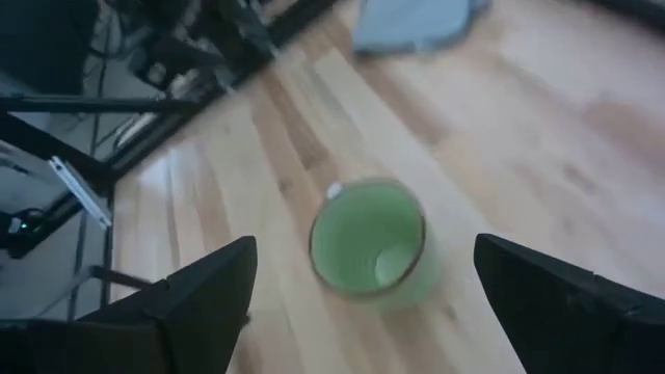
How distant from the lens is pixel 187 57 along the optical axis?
0.39 m

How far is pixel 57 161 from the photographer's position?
1.936 feet

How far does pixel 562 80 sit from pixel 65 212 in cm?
85.3

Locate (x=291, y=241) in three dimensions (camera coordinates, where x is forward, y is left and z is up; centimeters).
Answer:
(39.8, 4.9, -6.2)

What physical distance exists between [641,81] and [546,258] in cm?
32.5

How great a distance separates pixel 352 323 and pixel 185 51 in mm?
347

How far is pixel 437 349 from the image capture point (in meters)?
0.28

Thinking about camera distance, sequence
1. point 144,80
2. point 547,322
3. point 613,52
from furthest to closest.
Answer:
1. point 144,80
2. point 613,52
3. point 547,322

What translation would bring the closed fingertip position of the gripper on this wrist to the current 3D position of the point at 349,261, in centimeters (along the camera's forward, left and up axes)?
(18.2, -0.4, -4.4)

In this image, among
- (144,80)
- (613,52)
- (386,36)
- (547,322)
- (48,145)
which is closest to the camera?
(547,322)

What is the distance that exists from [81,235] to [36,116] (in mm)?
219

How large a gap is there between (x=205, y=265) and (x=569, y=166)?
0.32 metres

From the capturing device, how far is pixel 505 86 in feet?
1.18

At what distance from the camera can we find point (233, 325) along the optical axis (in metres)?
0.09

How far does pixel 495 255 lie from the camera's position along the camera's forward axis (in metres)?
0.09

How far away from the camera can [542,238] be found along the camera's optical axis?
278 millimetres

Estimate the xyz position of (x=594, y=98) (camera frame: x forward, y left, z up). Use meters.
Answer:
(0.309, -0.242, 0.083)

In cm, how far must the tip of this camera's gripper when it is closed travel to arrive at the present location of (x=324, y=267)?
14.7

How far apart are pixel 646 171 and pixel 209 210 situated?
0.49 metres

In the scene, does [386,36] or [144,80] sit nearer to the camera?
[144,80]

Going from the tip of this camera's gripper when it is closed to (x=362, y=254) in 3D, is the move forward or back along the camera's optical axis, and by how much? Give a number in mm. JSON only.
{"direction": "forward", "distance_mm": 200}

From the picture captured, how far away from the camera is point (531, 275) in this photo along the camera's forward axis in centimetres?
8.0

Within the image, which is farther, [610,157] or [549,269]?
[610,157]

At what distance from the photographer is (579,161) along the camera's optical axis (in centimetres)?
29.1

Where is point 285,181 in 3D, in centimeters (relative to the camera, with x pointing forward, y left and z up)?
(44.9, 6.3, 0.9)

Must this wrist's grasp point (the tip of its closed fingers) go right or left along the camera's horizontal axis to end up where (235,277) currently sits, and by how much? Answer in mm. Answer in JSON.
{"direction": "left", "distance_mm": 36}

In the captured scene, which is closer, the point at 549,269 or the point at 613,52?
the point at 549,269
